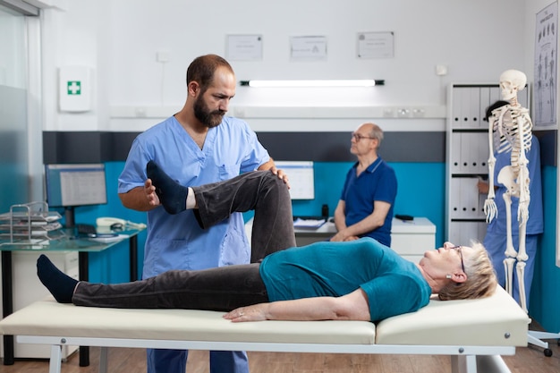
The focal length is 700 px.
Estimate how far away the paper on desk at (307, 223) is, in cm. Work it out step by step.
Endpoints: (293, 222), (325, 223)
Actual span ≈ 19.6 cm
Span in the image = √((325 − 293)² + (223 − 222)²) = 32 px
Depth = focal length × actual span ÷ span in the image = 700 × 19.6 ÷ 32 = 428.8 cm
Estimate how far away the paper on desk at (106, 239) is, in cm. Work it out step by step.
Endpoints: (89, 239), (128, 238)
Actual span ≈ 20.5 cm
Span in the image = √((128 − 89)² + (239 − 238)²) = 39 px
Depth = focal length × actual span ÷ span in the image = 700 × 20.5 ÷ 39 = 367.9 cm
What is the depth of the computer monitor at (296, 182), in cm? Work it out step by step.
Endpoints: (274, 163), (313, 163)
Actual span ≈ 25.9 cm
Span in the image = 313 − 274 = 39 px
Depth = focal length × actual span ÷ span in the image = 700 × 25.9 ÷ 39 = 464.9 cm
